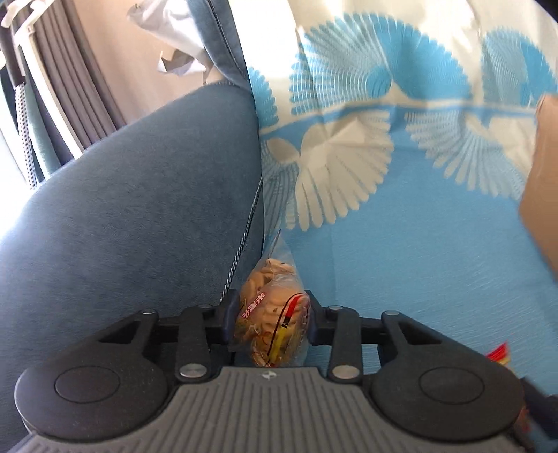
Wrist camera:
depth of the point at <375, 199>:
10.0 in
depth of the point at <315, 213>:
10.0 in
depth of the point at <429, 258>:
7.4 in
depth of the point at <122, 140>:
7.0 in
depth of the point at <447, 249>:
7.4 in
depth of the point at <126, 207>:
5.1 in
